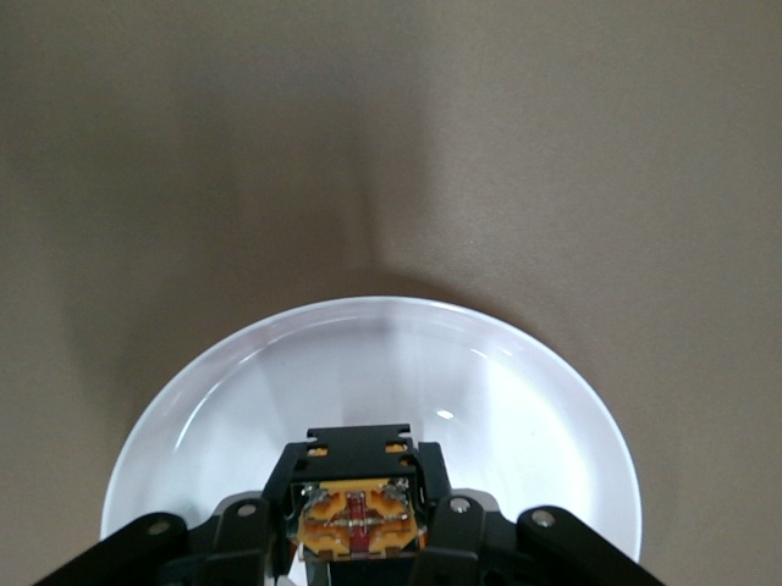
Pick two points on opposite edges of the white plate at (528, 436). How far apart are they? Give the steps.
Physical span: about 15.8 cm
Opposite edges: (146, 412), (619, 433)
Span in the image = sqrt((619 - 146)^2 + (433 - 412)^2) = 473 px
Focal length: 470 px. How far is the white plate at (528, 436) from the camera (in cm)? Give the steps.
Distance = focal length * physical span / span in the image = 470 * 15.8 / 473 = 15.7 cm
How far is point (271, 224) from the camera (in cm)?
15.7
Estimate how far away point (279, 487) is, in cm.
12.8
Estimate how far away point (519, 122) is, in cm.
15.4
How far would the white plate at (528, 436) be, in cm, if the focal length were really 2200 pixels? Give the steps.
Distance = focal length * physical span / span in the image = 2200 * 15.8 / 473 = 73.5 cm
